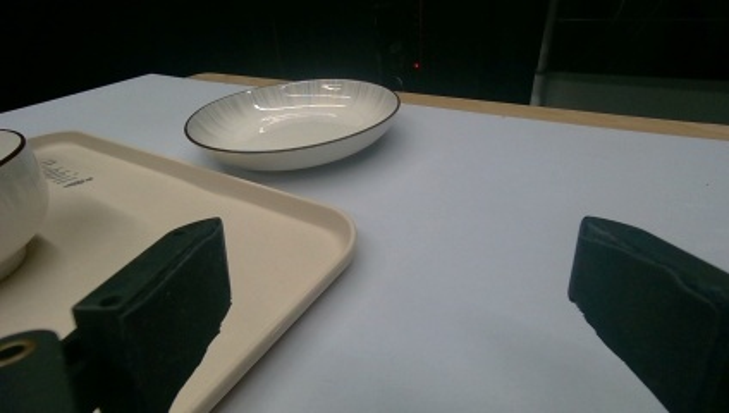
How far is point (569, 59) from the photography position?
1.450 metres

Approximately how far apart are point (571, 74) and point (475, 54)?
1.550ft

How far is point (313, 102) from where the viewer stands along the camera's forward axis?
39.1 centimetres

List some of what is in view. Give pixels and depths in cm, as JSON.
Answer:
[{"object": "plate", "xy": [293, 121], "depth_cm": 37.2}]

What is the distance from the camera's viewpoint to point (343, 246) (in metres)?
0.202

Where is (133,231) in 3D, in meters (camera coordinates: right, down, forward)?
(-0.145, 0.016, 0.233)

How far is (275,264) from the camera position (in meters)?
0.199

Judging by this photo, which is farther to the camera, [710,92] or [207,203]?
[710,92]

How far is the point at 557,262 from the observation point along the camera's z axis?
0.620ft

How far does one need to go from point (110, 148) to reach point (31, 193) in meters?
0.163

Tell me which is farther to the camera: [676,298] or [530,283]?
[530,283]

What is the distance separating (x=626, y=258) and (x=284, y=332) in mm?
133

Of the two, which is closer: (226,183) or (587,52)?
(226,183)

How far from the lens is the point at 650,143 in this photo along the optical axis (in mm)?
292

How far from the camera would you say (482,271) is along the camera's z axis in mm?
188

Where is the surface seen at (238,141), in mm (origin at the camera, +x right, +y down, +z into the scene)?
(-113, -57, 335)

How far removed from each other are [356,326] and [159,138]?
0.308 m

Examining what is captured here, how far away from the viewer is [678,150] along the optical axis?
27.8 centimetres
